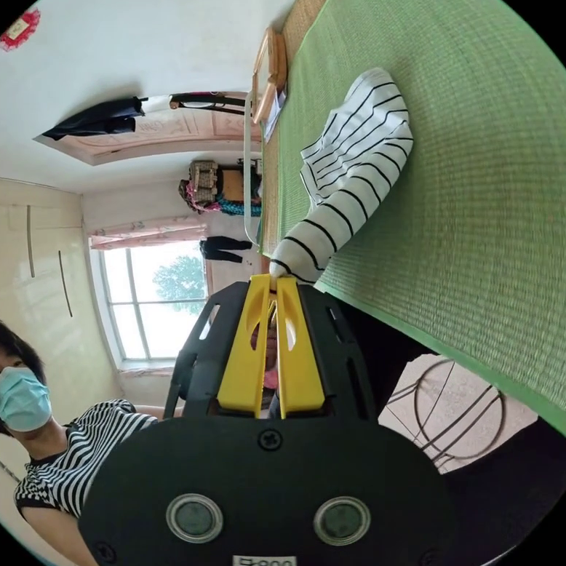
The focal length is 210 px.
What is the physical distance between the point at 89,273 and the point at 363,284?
12.923 ft

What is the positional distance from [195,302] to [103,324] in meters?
1.804

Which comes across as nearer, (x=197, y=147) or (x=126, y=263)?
(x=197, y=147)

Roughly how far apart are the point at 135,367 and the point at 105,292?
1.536 m

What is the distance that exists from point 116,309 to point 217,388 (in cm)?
417.4

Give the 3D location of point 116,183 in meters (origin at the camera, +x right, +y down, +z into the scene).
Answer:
(-2.254, -1.364, 2.027)

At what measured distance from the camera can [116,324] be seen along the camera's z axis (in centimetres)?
302.4

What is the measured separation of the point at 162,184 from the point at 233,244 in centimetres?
136.8

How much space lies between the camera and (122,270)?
2.781 metres

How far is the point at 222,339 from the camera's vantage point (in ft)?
0.255

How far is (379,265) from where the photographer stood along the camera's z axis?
0.224 m

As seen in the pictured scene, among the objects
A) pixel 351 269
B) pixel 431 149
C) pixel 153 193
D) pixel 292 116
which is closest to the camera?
pixel 431 149

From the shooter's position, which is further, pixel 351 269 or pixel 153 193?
pixel 153 193

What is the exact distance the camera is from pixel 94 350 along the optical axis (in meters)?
2.473

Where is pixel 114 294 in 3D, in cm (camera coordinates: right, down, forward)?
(-295.2, 19.5, 286.4)

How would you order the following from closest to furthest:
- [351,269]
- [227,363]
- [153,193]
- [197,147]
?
[227,363] < [351,269] < [197,147] < [153,193]

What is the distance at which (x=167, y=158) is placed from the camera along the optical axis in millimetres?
1717

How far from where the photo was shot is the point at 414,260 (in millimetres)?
177

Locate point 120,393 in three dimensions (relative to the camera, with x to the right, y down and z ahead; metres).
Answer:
(-3.302, 2.278, 3.013)

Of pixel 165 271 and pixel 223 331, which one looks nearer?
pixel 223 331

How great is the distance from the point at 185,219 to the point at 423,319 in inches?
118.67

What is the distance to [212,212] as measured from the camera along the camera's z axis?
2.727 meters

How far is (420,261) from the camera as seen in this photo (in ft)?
0.558
